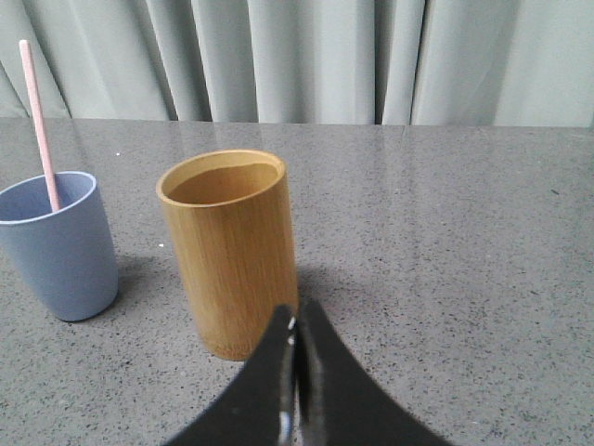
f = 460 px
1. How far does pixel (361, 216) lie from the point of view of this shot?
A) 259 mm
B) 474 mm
B
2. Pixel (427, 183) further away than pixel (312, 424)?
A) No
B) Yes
B
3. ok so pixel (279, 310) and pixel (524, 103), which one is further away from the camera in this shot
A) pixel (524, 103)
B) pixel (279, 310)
A
